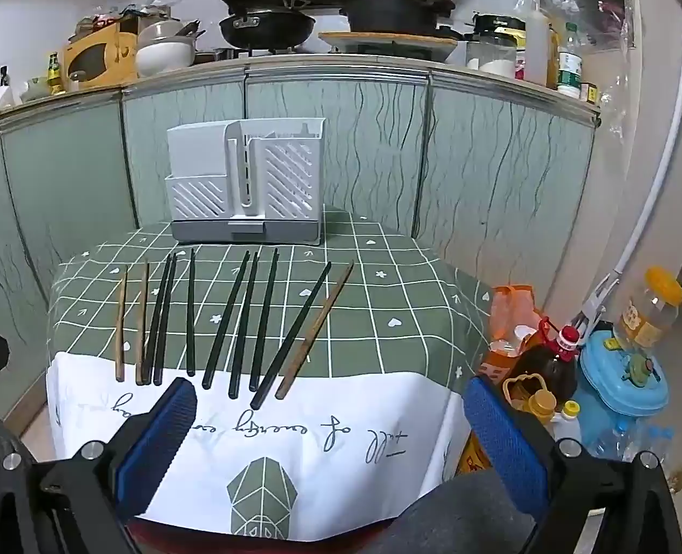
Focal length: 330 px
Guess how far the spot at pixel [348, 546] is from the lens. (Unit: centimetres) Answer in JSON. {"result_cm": 25.8}
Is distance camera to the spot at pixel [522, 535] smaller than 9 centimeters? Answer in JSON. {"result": false}
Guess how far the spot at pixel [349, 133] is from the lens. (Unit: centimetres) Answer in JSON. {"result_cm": 74.2}
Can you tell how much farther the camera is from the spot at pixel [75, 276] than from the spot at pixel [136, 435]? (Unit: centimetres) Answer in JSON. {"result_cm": 31.7}
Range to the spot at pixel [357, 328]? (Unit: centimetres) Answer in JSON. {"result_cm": 34.7}
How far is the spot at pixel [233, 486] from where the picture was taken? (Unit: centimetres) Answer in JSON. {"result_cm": 18.4}
